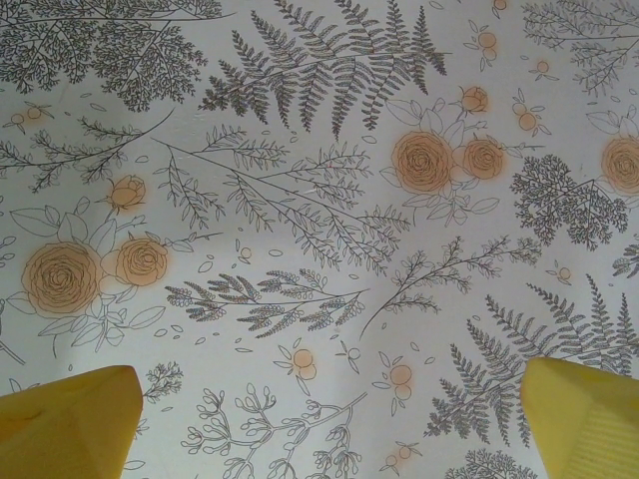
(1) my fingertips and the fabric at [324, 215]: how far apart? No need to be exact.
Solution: 14 centimetres
